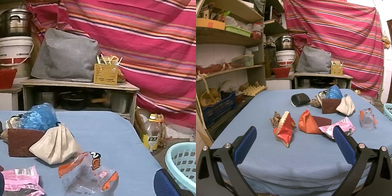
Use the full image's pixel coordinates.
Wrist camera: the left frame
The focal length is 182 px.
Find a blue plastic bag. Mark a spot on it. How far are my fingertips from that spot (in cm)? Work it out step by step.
Where the fingertips would meet: pixel (78, 170), depth ≈ 12.9 cm
Blue plastic bag: pixel (40, 117), depth ≈ 40.3 cm
Forward = object depth - fingertip depth = 40.3 - 12.9 = 27.4 cm
Right of the fingertips ≈ -8.3 cm
Down from the fingertips ≈ -4.5 cm
Straight-line distance = √(forward² + right² + down²) = √(27.4² + (-8.3)² + (-4.5)²) = 29.0 cm
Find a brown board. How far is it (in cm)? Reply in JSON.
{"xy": [23, 143], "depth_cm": 38.5}
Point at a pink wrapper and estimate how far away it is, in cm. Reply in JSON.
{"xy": [18, 182], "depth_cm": 26.9}
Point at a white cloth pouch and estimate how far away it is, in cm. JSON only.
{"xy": [55, 147], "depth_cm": 36.4}
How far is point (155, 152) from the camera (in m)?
1.42
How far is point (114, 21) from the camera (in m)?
1.31
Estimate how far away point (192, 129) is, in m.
1.61
